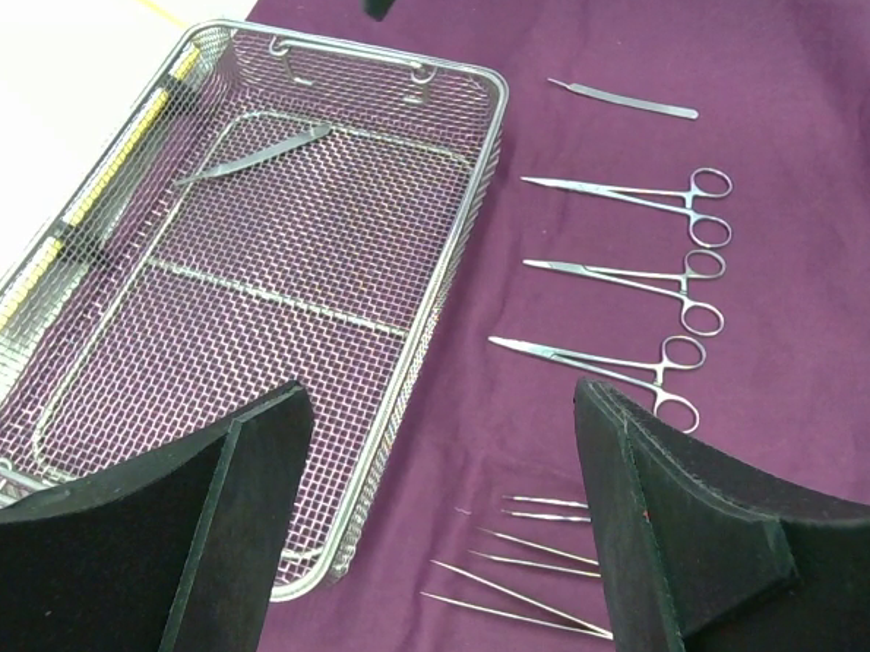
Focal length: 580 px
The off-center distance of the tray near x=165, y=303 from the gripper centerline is 20 cm to the left.
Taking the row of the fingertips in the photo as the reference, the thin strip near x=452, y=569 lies below it.
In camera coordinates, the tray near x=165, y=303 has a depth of 40 cm.
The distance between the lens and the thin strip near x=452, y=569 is 32 cm.
